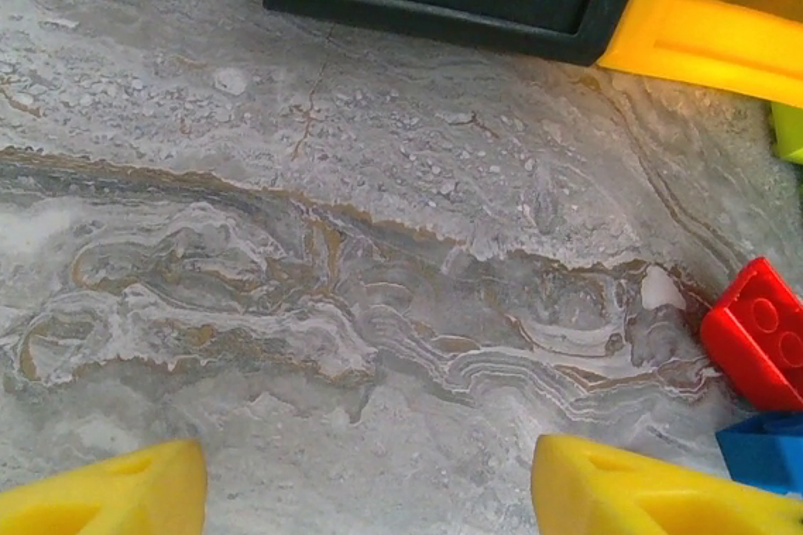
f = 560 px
If the gripper pulled the red two-stud block near (x=751, y=333) sideways toward itself, which way would the red two-stud block near (x=751, y=333) slide, right or left, from the camera's view?
=> Left.
From the camera's view, if the gripper moved a little leftward, would the space between it and the red two-stud block near (x=751, y=333) get larger or smaller?
=> Larger.
